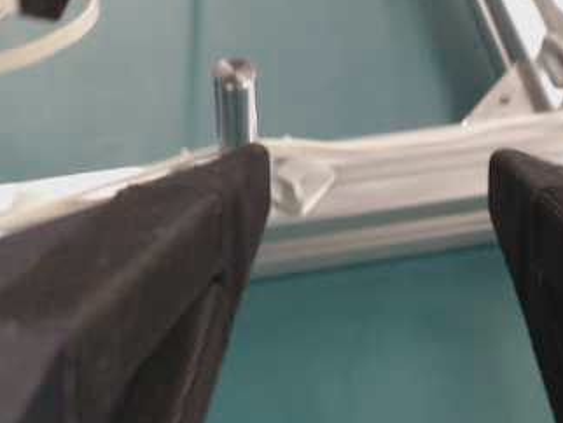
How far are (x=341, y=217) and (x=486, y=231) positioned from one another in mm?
52

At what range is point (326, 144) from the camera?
0.36 metres

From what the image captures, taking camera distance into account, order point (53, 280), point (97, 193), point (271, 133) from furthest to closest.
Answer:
point (271, 133) → point (97, 193) → point (53, 280)

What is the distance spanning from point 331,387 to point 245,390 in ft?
0.08

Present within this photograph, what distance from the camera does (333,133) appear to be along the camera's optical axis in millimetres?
404

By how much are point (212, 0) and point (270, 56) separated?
41mm

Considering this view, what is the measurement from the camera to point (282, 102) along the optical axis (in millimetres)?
414

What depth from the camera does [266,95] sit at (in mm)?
416

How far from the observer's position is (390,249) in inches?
14.27

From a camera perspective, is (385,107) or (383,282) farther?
(385,107)

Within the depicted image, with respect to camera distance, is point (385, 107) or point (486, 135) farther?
point (385, 107)

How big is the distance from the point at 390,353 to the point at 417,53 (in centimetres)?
13.6

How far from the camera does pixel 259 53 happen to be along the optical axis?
0.43m

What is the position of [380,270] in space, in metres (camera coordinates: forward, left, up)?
(0.367, -0.032, -0.019)

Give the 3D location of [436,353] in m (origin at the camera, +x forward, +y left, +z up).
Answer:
(0.346, -0.048, -0.044)

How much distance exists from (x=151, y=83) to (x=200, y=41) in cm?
2.9

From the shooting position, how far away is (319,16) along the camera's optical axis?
0.44 m

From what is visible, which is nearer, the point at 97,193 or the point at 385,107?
the point at 97,193

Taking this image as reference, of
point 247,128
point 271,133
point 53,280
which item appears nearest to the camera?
point 53,280

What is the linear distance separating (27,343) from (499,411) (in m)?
0.27

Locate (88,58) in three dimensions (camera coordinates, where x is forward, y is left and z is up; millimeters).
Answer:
(429, 74, 59)

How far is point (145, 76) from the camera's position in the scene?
42.3 centimetres

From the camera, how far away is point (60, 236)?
10.5 centimetres
